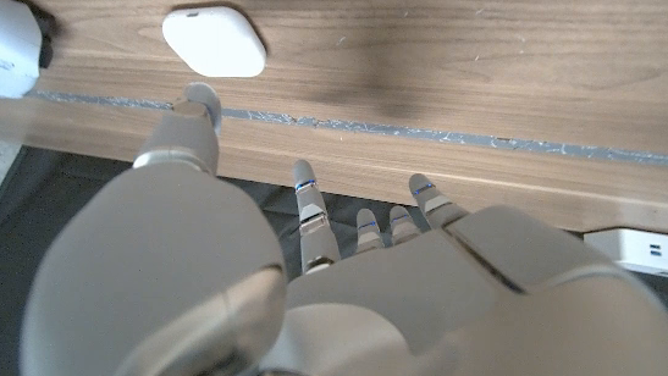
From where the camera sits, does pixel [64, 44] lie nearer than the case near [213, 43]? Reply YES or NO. NO
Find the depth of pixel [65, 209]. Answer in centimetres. Looks like 61.7 cm.
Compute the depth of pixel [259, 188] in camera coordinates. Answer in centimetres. Pixel [259, 188] sits about 55.8 cm away.
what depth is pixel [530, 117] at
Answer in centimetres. Roughly 20.4 cm from the viewpoint.
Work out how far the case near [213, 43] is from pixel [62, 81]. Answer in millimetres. Straight line: 250 mm.
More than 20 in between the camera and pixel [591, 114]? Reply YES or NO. NO
